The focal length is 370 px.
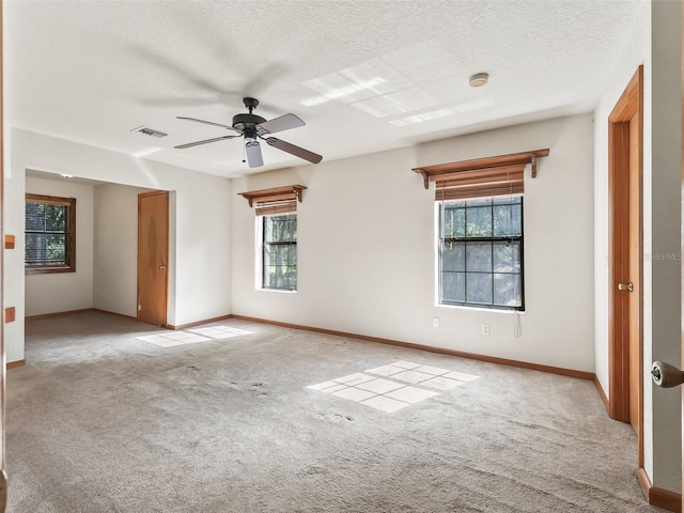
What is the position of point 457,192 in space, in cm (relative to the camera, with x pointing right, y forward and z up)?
(134, 424, 74)

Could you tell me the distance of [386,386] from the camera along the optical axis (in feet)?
10.9

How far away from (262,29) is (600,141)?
9.62ft

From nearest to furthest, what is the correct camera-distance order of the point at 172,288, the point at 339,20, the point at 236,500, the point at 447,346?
1. the point at 236,500
2. the point at 339,20
3. the point at 447,346
4. the point at 172,288

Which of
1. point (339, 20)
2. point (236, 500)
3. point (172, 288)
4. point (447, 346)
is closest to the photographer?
point (236, 500)

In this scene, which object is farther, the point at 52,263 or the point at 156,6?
the point at 52,263

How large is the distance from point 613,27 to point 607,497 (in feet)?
8.72

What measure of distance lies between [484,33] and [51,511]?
11.5 ft

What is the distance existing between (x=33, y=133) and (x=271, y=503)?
463cm

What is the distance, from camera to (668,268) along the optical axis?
179cm

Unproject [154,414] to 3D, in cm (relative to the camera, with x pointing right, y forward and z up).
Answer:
(-142, 276, -119)

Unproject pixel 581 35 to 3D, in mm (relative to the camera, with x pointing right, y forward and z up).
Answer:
(1523, 2320, 1401)

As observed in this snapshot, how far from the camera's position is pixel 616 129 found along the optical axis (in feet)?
8.84

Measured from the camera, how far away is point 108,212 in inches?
283

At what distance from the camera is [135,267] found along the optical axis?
6.62 metres

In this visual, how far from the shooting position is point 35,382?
11.3 feet

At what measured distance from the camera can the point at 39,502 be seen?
70.7 inches

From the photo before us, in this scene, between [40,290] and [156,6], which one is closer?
[156,6]

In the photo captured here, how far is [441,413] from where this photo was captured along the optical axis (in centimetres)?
279

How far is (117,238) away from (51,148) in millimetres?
3064

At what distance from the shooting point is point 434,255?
4.40m

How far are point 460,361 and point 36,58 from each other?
14.8 feet
